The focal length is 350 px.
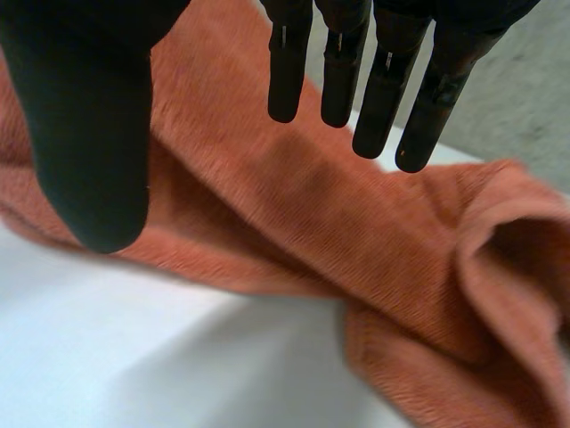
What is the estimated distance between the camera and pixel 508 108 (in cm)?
57.8

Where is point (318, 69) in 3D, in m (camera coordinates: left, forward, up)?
(-0.079, 0.756, 0.304)

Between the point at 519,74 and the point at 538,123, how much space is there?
0.277 ft

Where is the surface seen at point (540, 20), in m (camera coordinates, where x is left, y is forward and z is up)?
(-0.388, 0.523, 0.287)

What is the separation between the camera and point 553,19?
0.514 metres

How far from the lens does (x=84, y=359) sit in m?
0.185

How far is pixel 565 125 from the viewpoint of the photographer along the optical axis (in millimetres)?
542

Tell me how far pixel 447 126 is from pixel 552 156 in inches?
6.67

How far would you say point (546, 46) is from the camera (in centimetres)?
52.7

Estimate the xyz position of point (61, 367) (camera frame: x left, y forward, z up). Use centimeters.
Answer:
(11.4, 18.0, -8.1)

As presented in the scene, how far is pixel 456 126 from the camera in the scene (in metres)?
0.632

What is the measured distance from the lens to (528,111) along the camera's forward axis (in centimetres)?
56.3

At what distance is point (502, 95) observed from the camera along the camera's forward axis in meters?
0.577

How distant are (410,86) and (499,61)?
0.475 feet

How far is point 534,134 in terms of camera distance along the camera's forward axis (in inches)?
22.33
